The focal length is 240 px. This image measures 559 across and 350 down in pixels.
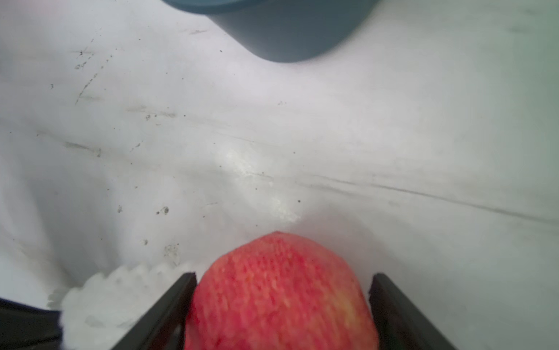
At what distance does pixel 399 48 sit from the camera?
10.6 cm

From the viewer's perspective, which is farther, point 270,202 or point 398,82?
point 270,202

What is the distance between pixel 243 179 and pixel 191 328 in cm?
6.7

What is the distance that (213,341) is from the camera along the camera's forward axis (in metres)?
0.07

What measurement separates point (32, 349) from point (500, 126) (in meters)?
0.22

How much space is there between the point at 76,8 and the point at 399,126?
0.877 ft

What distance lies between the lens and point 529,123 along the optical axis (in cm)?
9.0

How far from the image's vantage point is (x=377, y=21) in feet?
0.36

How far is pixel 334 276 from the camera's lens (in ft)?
0.27

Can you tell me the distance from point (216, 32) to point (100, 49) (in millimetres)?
108

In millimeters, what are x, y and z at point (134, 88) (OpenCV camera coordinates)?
(-100, -56, 166)

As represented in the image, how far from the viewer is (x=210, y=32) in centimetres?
14.5

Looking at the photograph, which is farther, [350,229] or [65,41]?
[65,41]

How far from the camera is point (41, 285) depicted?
19.0cm

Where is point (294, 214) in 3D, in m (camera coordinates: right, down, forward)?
(0.008, 0.018, 0.122)

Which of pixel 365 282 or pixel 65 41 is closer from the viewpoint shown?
pixel 365 282

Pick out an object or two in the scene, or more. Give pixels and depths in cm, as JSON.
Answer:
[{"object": "half-bared apple", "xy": [282, 318], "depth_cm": 7.3}]

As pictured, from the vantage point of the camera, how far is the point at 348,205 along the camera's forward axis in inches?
4.44
